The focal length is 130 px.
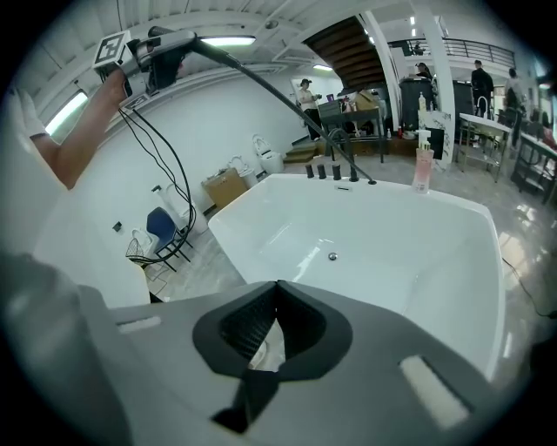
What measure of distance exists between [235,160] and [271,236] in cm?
223.3

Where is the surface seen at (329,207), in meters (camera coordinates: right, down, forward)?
(0.334, -0.074, 0.842)

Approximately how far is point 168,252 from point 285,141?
13.278ft

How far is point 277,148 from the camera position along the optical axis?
3.453 metres

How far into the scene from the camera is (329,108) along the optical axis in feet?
7.292

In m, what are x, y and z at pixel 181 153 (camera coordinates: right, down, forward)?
(-1.984, -1.320, 2.140)

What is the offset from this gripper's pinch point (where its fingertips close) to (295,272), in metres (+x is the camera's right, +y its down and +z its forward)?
(0.123, 0.331, 0.795)

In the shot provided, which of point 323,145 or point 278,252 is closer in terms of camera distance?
point 278,252

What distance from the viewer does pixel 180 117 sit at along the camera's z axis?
187.1 centimetres

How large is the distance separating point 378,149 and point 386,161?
477 mm

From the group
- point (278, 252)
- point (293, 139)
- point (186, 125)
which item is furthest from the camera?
point (293, 139)

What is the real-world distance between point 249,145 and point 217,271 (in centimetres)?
291.6

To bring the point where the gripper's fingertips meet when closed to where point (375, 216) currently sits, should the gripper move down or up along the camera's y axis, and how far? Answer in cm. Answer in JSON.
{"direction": "up", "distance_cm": 6.6}

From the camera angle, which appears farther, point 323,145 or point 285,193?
point 323,145

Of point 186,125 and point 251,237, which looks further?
point 186,125

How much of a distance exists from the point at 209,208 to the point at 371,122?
395.1cm

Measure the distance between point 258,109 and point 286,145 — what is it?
4.238ft

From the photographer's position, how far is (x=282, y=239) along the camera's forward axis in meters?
1.181

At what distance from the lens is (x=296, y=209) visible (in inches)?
43.75

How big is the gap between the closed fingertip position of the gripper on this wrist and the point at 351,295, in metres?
0.804

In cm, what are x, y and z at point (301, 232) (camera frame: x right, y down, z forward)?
(19.8, 11.8, 115.2)

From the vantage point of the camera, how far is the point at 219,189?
82.34 inches

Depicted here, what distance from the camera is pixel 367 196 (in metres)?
0.616

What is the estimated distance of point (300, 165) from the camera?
291.9cm

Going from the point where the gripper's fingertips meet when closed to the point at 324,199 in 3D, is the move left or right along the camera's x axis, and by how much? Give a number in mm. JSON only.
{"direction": "right", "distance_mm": 306}

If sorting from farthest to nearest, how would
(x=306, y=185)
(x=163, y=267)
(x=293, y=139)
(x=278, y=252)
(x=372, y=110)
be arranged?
1. (x=293, y=139)
2. (x=163, y=267)
3. (x=372, y=110)
4. (x=278, y=252)
5. (x=306, y=185)

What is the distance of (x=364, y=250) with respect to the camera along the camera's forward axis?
763 millimetres
